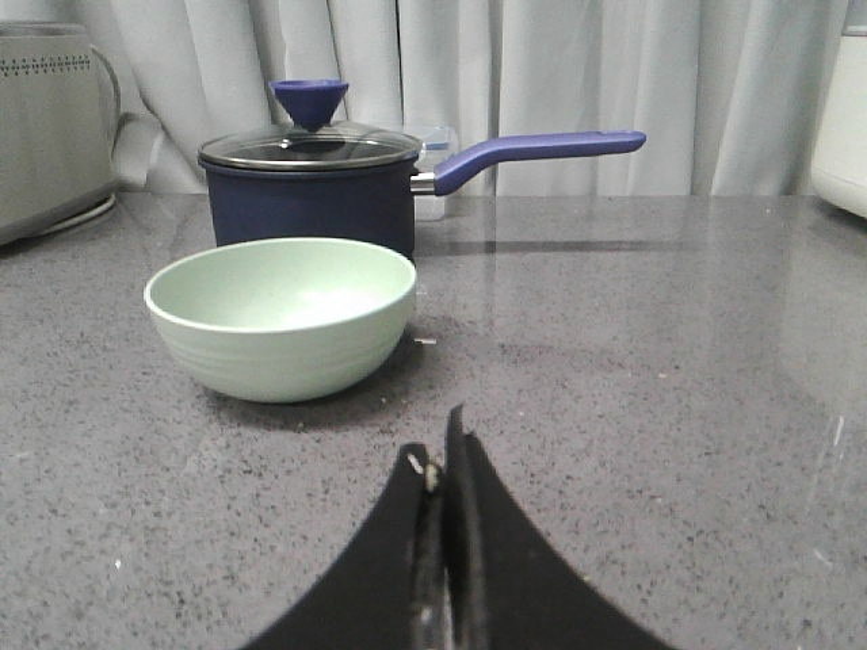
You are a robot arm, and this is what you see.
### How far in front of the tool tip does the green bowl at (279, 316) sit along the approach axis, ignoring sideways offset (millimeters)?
274mm

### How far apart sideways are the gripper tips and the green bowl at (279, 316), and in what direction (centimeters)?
Left: 9.5cm

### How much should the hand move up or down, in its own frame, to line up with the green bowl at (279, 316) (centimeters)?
Down: 7.3cm

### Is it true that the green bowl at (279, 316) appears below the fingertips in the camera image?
No

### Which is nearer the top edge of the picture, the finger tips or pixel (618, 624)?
The finger tips

